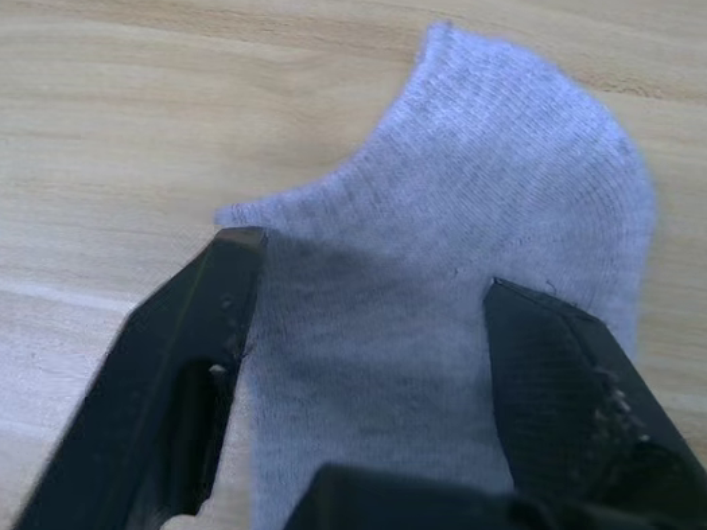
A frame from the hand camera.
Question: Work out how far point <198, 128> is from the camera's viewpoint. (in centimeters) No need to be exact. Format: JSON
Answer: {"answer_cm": 12}

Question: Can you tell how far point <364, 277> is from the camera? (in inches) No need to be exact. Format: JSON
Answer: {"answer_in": 4}

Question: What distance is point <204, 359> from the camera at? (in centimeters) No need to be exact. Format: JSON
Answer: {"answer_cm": 6}

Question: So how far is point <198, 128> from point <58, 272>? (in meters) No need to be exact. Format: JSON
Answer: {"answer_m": 0.04}

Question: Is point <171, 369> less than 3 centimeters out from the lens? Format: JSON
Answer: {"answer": false}

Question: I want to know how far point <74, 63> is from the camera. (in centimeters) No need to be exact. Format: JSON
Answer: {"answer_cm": 12}

